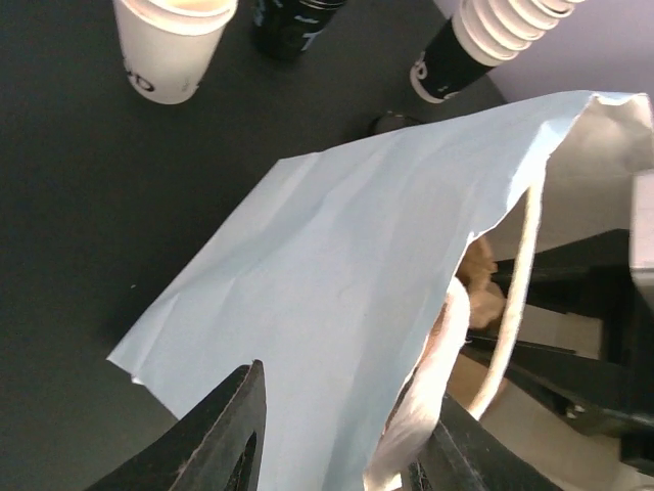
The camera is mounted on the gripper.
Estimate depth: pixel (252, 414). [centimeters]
Roughly 8.2 cm from the viewpoint.

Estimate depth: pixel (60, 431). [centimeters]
Roughly 27.7 cm from the viewpoint.

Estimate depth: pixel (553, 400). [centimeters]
Roughly 19.4 cm from the viewpoint.

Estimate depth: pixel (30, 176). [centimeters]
Roughly 30.8 cm from the viewpoint.

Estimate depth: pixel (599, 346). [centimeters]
Roughly 20.1 cm from the viewpoint.

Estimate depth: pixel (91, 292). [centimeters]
Roughly 30.6 cm from the viewpoint.

